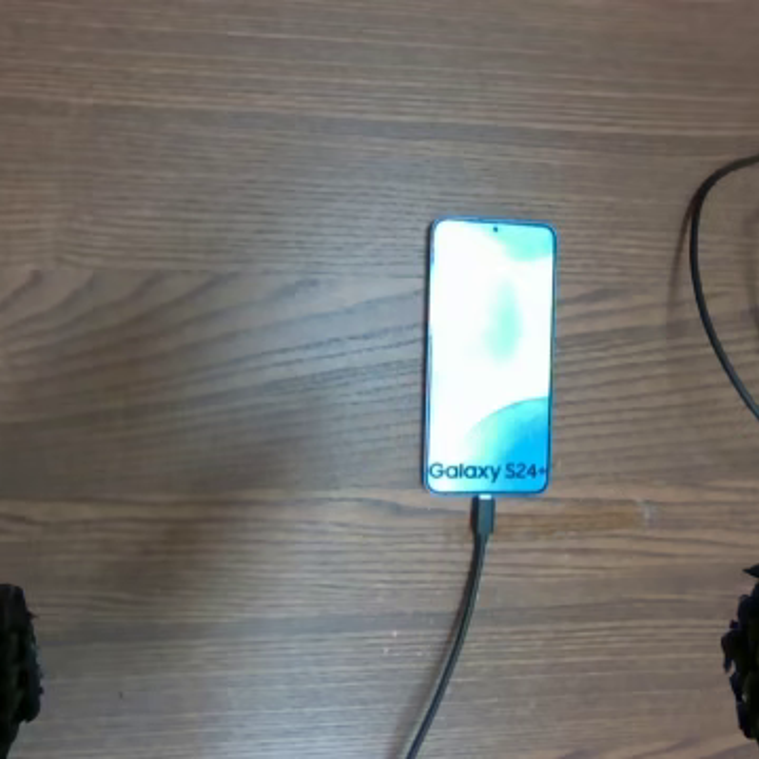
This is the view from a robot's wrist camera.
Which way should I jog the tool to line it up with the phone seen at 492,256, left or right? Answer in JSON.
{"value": "right"}

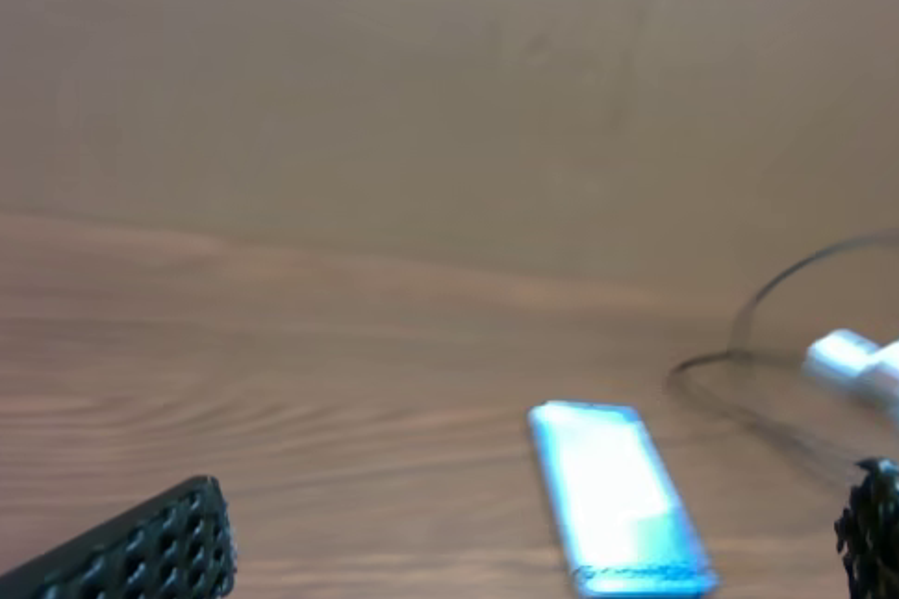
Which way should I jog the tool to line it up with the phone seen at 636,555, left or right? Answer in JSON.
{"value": "right"}

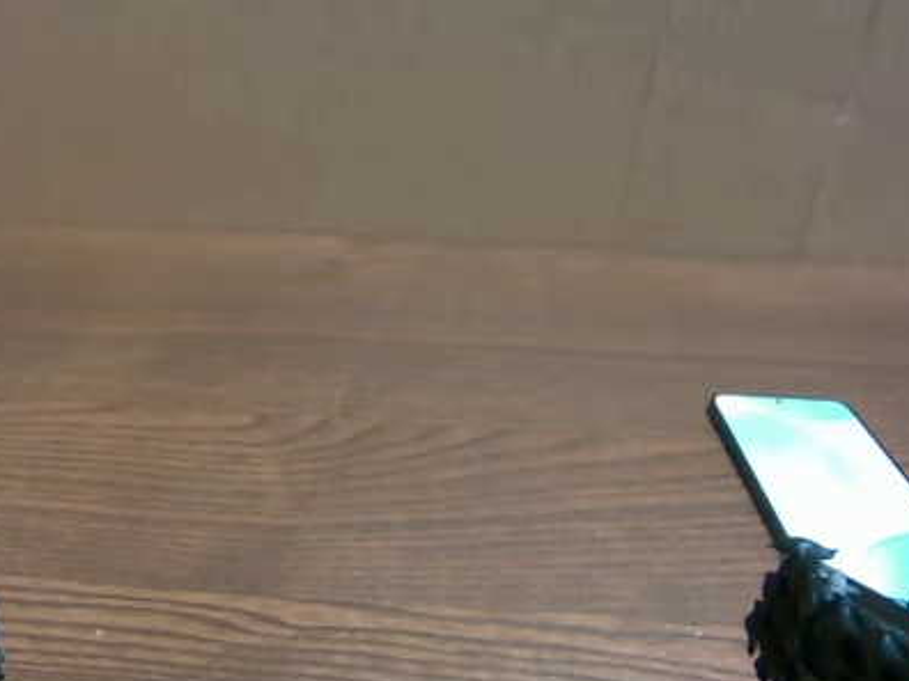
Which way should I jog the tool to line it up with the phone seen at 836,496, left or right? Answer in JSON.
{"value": "right"}

